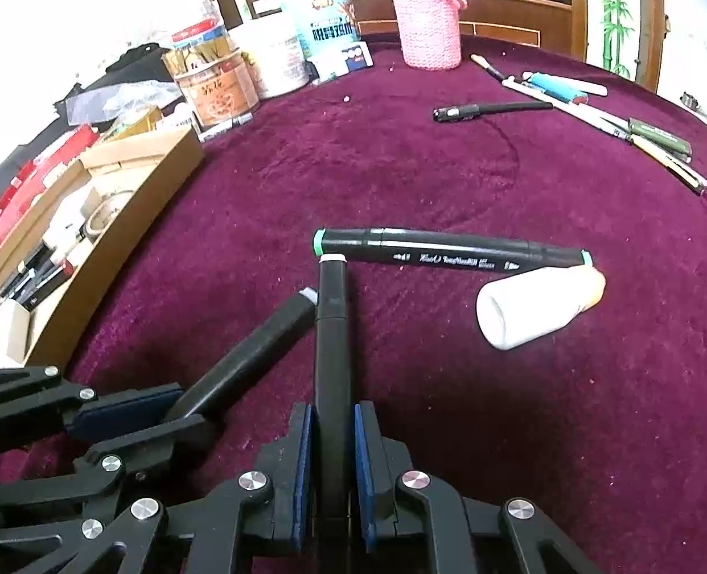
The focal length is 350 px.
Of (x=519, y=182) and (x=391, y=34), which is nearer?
(x=519, y=182)

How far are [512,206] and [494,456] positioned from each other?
0.493 ft

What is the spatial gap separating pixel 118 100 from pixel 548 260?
132.6 cm

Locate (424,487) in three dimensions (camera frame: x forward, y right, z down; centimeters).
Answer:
(7.3, 1.8, 4.7)

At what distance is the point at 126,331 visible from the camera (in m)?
0.186

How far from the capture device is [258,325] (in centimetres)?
17.1

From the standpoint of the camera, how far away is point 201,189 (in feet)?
0.900

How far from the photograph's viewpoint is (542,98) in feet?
0.992

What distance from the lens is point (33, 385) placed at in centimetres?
10.0

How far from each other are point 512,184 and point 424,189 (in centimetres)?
6.2

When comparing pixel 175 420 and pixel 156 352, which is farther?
pixel 156 352

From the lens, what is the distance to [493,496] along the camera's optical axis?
0.104 meters

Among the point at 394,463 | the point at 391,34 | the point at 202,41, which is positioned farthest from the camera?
the point at 391,34

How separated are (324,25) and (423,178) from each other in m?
0.328

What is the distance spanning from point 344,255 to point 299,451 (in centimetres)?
11.2

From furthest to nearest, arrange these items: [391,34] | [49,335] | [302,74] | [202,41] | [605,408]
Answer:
1. [391,34]
2. [302,74]
3. [202,41]
4. [49,335]
5. [605,408]

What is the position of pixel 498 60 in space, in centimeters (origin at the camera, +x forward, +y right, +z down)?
(40.1, 21.6, -33.6)

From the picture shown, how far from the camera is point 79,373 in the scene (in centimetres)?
17.1

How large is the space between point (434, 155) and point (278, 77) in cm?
25.8

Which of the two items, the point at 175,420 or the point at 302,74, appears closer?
the point at 175,420

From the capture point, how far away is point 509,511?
0.062 metres

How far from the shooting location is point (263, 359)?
0.148 m

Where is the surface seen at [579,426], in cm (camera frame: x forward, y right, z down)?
(11.3, 9.4, 5.3)
